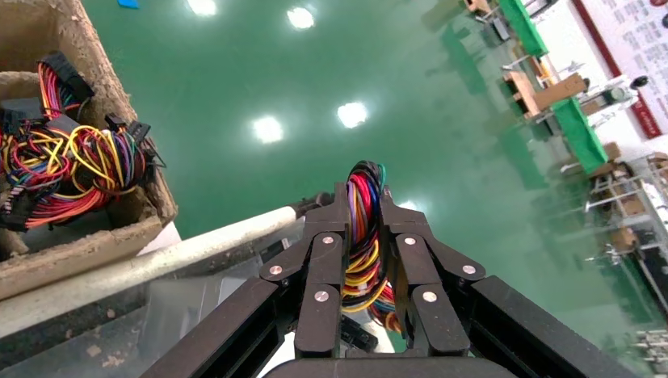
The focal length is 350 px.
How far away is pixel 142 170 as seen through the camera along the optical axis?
0.30 m

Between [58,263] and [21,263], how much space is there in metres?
0.02

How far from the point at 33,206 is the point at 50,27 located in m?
0.21

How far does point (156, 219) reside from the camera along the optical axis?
313mm

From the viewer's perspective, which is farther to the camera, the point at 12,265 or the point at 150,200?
the point at 150,200

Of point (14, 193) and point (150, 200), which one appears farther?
point (150, 200)

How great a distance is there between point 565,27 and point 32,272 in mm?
6019

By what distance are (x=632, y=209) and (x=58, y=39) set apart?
553.7cm

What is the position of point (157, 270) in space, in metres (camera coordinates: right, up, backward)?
(-0.169, -0.078, -0.338)

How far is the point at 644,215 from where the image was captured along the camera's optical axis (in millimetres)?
4126

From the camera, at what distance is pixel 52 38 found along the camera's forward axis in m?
0.36

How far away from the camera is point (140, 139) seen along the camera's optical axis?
0.30 metres

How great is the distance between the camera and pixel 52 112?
11.33 inches

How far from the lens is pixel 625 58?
4638 mm

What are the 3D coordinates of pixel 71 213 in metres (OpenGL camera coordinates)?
(-0.205, -0.019, -0.276)

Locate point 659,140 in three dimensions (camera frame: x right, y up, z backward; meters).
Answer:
(4.397, 0.650, -4.659)

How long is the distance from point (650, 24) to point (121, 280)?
247.27 inches

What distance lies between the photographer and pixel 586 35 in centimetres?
475.1

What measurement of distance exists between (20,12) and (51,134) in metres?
0.16

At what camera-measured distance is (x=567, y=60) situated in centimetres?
479.0
